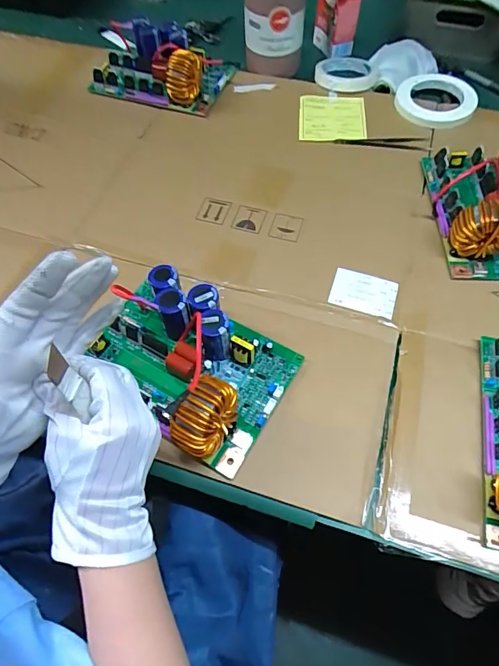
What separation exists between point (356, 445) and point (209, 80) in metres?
0.555

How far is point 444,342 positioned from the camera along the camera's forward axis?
449 mm

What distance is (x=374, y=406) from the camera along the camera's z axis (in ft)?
1.341

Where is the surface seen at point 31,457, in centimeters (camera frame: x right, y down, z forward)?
(-23.6, 13.5, 46.9)

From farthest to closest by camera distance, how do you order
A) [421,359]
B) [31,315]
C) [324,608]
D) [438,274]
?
[324,608]
[438,274]
[421,359]
[31,315]

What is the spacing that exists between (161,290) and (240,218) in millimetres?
162

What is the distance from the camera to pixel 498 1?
60.2cm

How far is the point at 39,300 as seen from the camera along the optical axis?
0.272 meters

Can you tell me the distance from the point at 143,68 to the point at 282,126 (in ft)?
0.718

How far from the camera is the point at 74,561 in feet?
0.927

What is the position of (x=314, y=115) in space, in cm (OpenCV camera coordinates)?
(9.2, -30.9, 61.4)

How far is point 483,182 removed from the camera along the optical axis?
1.785 feet

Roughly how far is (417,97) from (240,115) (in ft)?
0.877

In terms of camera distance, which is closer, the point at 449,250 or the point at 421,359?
the point at 421,359

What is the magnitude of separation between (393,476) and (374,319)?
16.2 cm

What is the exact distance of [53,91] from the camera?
651 millimetres

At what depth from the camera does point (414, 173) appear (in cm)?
57.2

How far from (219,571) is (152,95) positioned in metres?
0.607

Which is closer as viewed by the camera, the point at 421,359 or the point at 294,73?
the point at 421,359

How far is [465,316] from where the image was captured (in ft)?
1.520

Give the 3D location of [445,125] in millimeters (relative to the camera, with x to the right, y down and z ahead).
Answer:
(276, -293, 610)

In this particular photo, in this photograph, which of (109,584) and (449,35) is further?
(449,35)

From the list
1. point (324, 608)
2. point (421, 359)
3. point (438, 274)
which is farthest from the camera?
point (324, 608)
